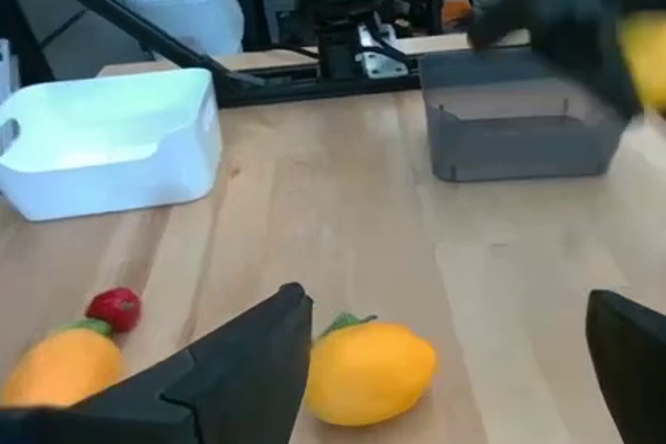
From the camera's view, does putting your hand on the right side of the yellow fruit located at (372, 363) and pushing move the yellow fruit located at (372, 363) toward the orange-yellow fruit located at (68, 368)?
yes

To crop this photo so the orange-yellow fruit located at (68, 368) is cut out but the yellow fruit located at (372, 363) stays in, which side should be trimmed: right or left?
left

